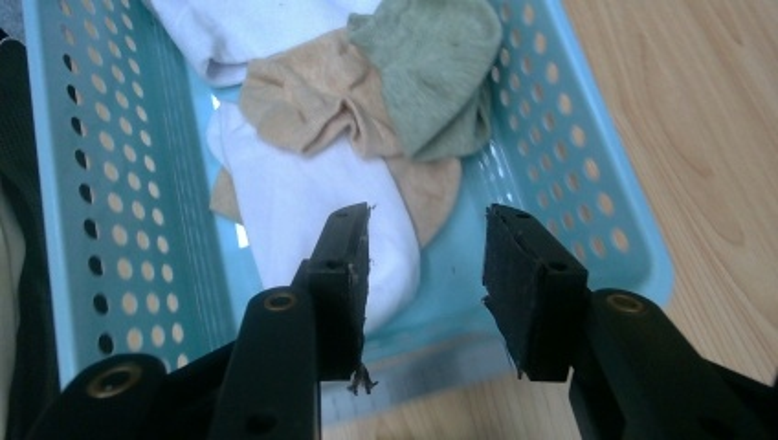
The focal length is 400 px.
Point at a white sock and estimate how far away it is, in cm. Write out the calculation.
Pixel: (292, 187)
Edges: (248, 235), (390, 181)
Apparent size = sqrt((390 - 248)**2 + (235 - 181)**2) = 152 px
Real size ~ 7.8 cm
Depth = focal length * real size / apparent size = 400 * 7.8 / 152 = 20.5 cm
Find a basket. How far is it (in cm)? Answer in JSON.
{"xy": [155, 279], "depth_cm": 18.6}
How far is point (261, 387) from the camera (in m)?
0.054
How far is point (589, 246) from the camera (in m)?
0.174
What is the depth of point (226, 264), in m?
0.219
